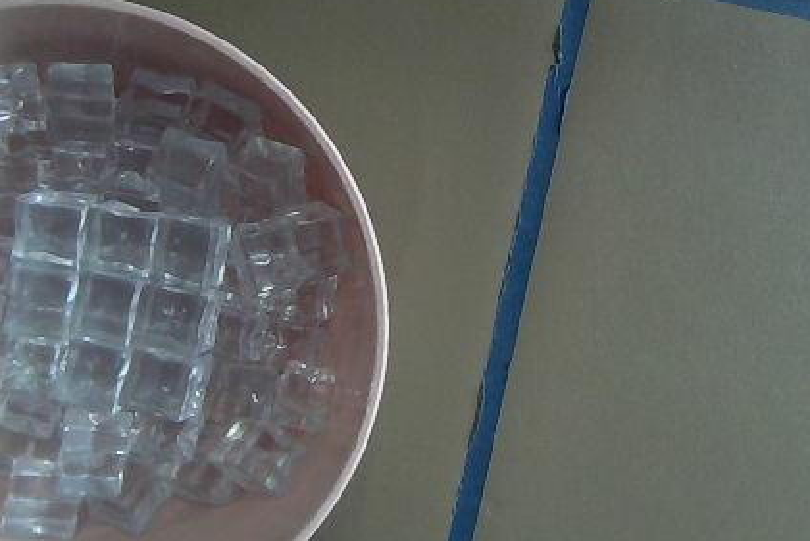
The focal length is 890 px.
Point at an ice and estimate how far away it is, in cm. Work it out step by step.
Position in the image: (39, 511)
Endpoints: (36, 538), (47, 460)
Size in the image = sqrt((47 - 36)^2 + (538 - 460)^2) = 79 px
Physical size ≈ 2.8 cm
Distance = focal length * physical size / size in the image = 890 * 2.8 / 79 = 31.5 cm
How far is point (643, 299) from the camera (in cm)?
37.1
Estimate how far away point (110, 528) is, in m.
0.324
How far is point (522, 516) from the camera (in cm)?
37.4
